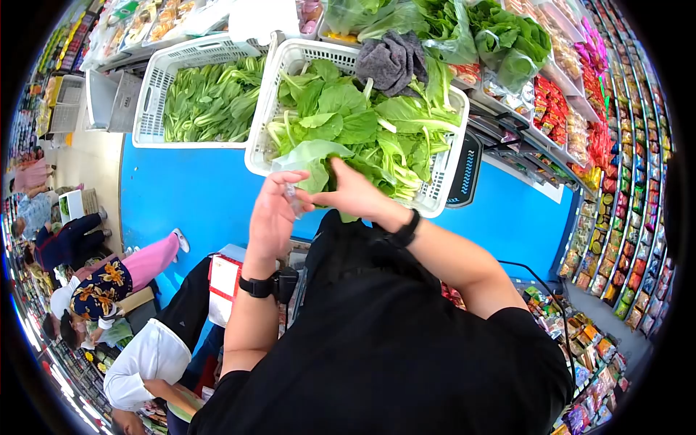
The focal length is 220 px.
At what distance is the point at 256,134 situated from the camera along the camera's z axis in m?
0.577

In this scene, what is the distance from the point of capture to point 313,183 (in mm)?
483

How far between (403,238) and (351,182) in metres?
0.136

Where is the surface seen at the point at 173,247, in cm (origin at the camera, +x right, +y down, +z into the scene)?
(-136.7, 31.2, 140.2)

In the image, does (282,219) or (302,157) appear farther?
(302,157)

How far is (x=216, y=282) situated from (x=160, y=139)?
90.2 cm

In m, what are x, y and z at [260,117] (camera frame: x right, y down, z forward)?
(-0.236, -0.260, 0.569)

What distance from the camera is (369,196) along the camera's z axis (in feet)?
1.269

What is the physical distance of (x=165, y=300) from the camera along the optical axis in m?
1.646

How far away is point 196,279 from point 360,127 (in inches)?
54.43

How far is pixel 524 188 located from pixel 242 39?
249.5cm

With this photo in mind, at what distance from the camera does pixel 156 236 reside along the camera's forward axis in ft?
4.976

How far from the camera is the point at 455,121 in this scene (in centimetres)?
58.0

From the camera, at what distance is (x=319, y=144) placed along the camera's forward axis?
53.9cm

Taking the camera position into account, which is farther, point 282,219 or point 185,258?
point 185,258

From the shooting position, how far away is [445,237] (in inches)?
13.18

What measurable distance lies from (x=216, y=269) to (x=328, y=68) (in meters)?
1.235

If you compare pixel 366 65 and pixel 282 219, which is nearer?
pixel 282 219

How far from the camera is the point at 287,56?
0.567m

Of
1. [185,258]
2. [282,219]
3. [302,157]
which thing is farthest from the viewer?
[185,258]

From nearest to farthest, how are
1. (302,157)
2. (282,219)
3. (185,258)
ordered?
1. (282,219)
2. (302,157)
3. (185,258)

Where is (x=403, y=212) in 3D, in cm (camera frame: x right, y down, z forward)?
(10.4, 0.7, 37.0)

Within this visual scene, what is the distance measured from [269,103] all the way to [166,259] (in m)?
1.531
